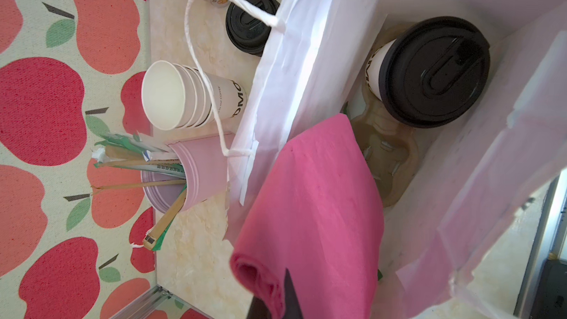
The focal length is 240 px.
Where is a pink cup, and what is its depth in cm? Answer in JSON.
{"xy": [200, 154], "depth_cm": 36.4}
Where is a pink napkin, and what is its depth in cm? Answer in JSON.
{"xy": [315, 178], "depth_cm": 14.5}
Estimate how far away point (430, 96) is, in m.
0.20
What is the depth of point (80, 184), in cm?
50.0
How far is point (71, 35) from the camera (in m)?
0.46
